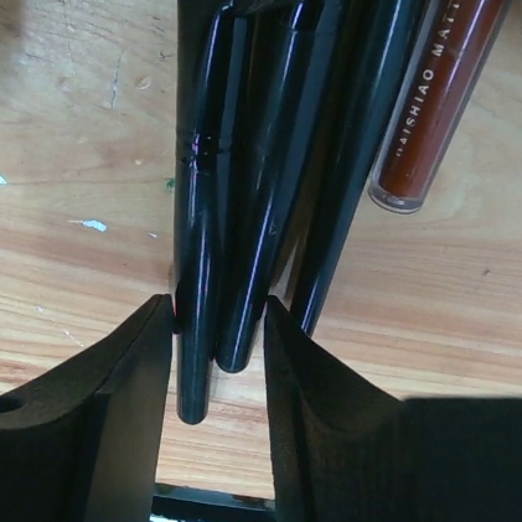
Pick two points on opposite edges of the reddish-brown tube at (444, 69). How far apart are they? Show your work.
Real size ~ 1.2 cm
Edge pixels: (419, 58), (475, 82)
Size in pixels = sqrt((475 - 419)**2 + (82 - 58)**2) = 61 px
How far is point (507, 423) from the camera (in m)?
0.032
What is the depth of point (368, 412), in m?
0.070
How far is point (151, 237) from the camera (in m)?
0.144
